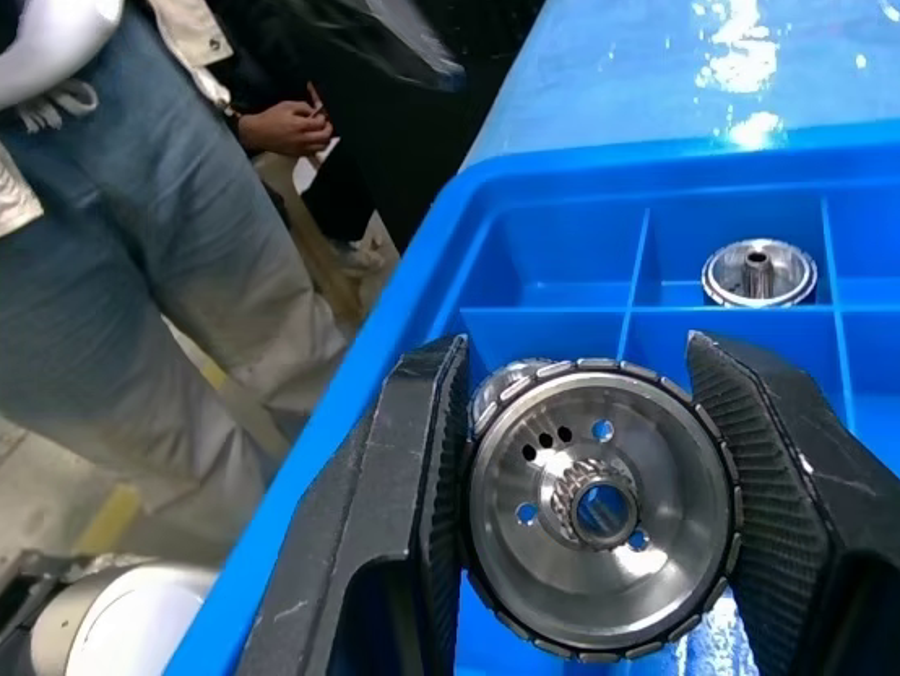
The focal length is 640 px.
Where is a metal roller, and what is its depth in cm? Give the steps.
Position in the image: (603, 485)
Endpoints: (468, 510), (739, 510)
Apparent span = 739 − 468 = 271 px
Physical span ≈ 3.3 cm
Depth = focal length × physical span ÷ apparent span = 640 × 3.3 ÷ 271 = 7.8 cm
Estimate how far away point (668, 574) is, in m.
0.077
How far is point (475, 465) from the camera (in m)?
0.080
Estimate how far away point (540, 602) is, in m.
0.078
